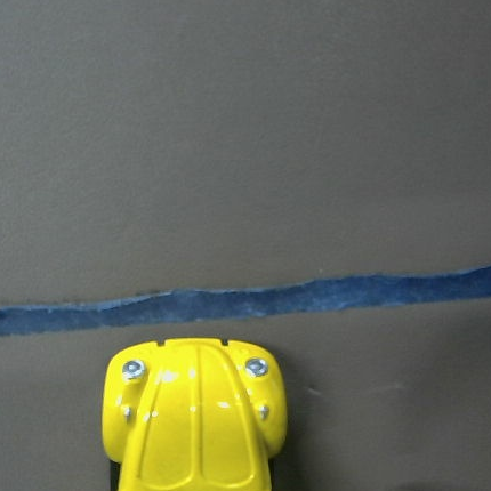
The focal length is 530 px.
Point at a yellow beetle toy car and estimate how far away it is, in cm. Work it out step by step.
Location: (193, 415)
Edge pixels: (102, 422), (286, 422)
Size in pixels = 286 - 102 = 184 px
Real size ≈ 4.6 cm
Distance = focal length * real size / size in pixels = 530 * 4.6 / 184 = 13.2 cm
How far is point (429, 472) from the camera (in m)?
0.160
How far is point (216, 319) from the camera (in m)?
0.152
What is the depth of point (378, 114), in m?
0.149
